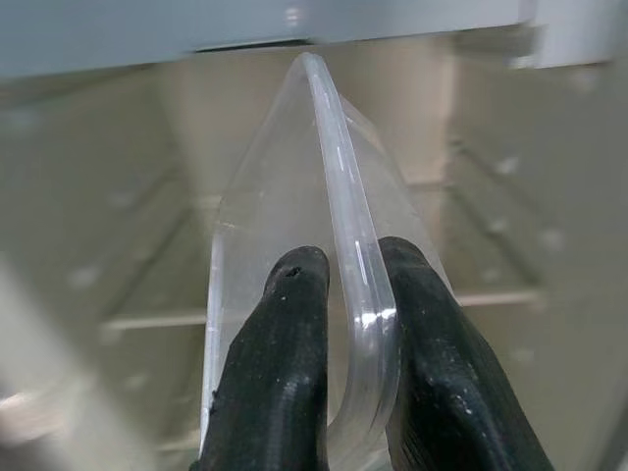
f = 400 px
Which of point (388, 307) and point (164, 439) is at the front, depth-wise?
Point (388, 307), I think.
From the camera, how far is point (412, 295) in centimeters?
6.7 cm from the camera.
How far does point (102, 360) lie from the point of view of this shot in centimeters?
Estimated at 32.1 cm.
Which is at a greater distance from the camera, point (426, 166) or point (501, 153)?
Point (426, 166) is farther.
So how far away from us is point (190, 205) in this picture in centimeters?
Approximately 50.7 cm.
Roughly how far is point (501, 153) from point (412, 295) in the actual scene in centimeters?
Roughly 40.0 cm in a straight line.
